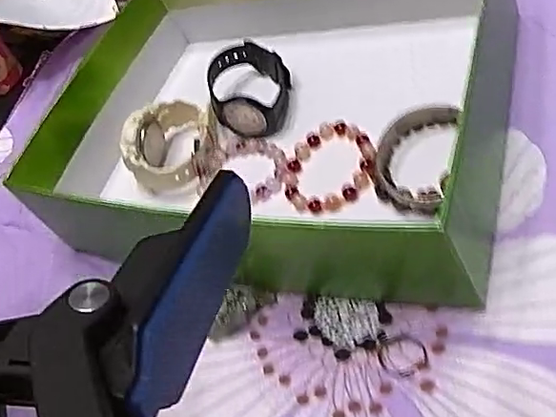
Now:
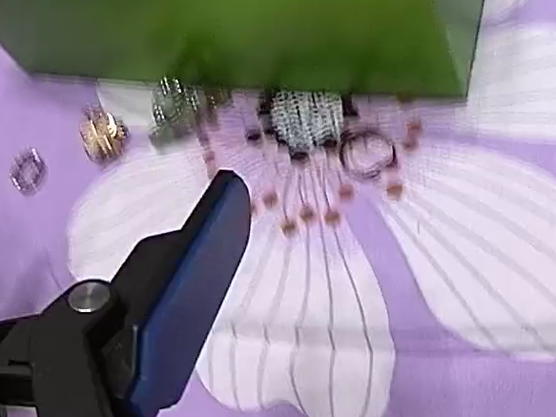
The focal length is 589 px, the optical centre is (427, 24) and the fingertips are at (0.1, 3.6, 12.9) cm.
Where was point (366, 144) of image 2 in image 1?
[401, 347]
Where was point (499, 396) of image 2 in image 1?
out of view
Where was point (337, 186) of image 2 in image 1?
[378, 383]
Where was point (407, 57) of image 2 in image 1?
[431, 271]
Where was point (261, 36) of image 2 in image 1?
[299, 246]
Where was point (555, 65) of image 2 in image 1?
out of view
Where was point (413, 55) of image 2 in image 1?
[436, 269]
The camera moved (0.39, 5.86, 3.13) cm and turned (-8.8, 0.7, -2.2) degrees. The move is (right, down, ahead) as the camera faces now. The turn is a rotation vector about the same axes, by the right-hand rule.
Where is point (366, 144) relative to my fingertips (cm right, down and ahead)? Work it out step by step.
Match in image 1: (401, 347)
Lens distortion: too large to triangulate
Depth: about 21.7 cm
Right of the camera = (x - centre x) * depth / focal length = (366 - 427) * 21.7 / 589 = -2.2 cm
Down from the camera = (y - centre y) * depth / focal length = (144 - 24) * 21.7 / 589 = 4.4 cm
Offset = (right, down, depth) - fingertips = (-2.2, 4.4, 21.7) - (0.1, 3.6, 12.9) = (-2.3, 0.8, 8.8) cm
Would the fingertips close on that exact spot? no
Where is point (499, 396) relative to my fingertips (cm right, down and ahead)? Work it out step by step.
Match in image 1: out of view, so can't triangulate
Depth: about 14.5 cm
Right of the camera: about 2.1 cm
Down from the camera: about 10.8 cm
Offset = (right, down, depth) - fingertips = (2.1, 10.8, 14.5) - (0.1, 3.6, 12.9) = (2.0, 7.2, 1.6) cm
Would the fingertips close on that exact spot? no
